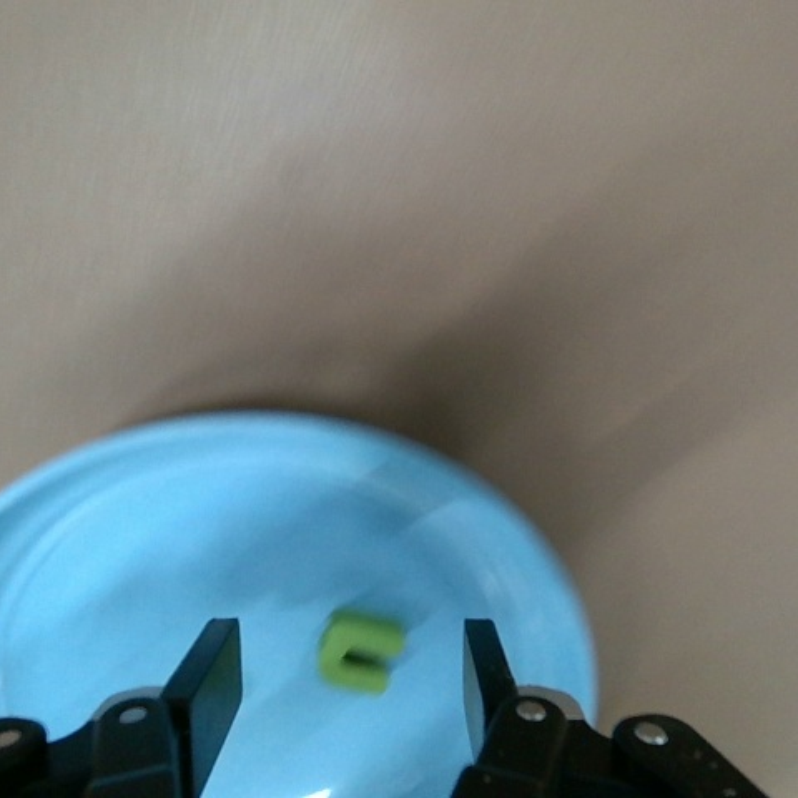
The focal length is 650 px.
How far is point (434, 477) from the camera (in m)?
0.175
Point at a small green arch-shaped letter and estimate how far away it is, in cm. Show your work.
Position in the image: (356, 649)
Opposite edges: (348, 688), (370, 613)
Size in pixels = √((370 − 348)² + (688 − 613)²) = 78 px
True size ≈ 2.5 cm
Distance = focal length × true size / size in pixels = 650 × 2.5 / 78 = 20.8 cm
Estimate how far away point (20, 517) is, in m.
0.169
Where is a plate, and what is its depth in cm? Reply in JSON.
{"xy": [54, 551], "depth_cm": 17.7}
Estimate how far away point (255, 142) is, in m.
0.162
